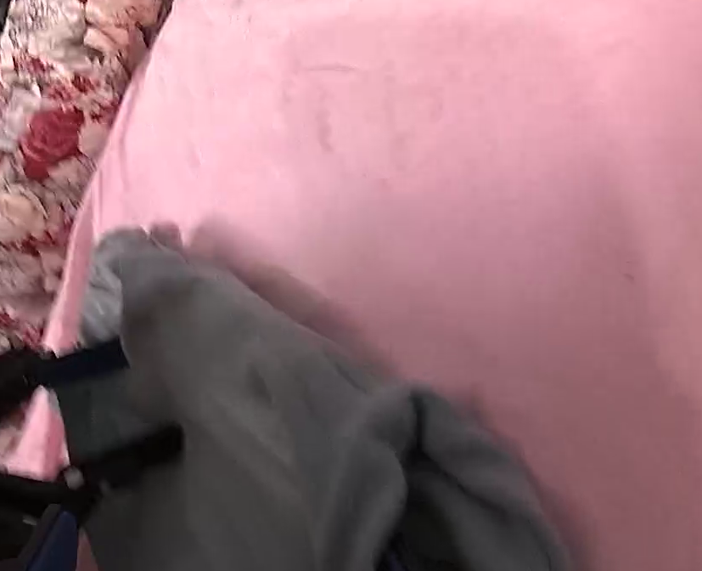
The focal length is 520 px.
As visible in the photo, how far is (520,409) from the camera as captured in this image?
0.101 metres

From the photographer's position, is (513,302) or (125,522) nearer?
(513,302)

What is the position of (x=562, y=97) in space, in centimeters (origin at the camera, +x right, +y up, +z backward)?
(5.3, 4.6, -11.4)

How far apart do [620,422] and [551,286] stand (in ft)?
0.104

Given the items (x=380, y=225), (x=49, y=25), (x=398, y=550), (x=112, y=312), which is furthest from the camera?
(x=49, y=25)

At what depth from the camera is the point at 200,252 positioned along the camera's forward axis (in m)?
0.230

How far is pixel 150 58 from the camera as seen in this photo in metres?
0.402

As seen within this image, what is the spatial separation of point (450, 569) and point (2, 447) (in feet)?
1.695

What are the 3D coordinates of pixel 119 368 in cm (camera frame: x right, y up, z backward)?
(-10.3, -3.6, -21.6)

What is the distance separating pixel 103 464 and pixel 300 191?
0.409 feet

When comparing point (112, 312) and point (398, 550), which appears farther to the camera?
point (112, 312)

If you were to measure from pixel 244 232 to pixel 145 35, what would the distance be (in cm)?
35.0

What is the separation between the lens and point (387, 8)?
0.173 metres

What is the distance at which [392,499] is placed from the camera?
0.095 meters

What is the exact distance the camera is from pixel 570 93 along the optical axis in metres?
0.112

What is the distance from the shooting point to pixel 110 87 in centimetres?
42.5

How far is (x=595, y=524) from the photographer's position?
3.19 inches

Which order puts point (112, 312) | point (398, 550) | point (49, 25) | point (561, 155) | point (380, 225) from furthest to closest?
1. point (49, 25)
2. point (112, 312)
3. point (380, 225)
4. point (561, 155)
5. point (398, 550)

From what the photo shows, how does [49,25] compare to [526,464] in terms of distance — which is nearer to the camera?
[526,464]

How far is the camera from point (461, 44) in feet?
0.467

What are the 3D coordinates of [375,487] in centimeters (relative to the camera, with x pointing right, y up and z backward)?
(0.6, -3.9, -9.9)

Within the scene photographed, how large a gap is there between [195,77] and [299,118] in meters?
0.142

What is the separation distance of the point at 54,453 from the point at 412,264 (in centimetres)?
33.1
